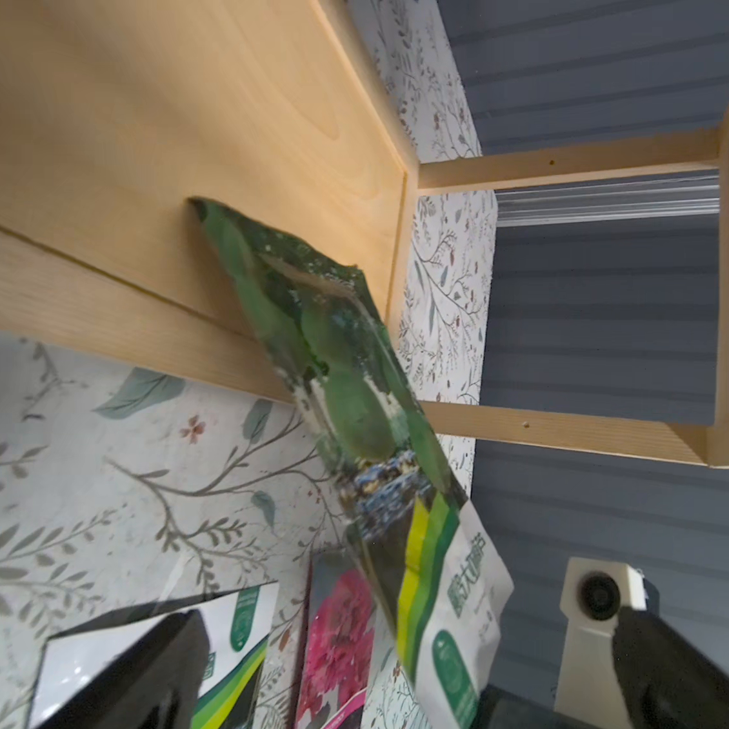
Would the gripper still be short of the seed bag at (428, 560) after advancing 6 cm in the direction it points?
no
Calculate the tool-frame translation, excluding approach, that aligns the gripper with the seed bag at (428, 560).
0.8 cm right, 2.8 cm down
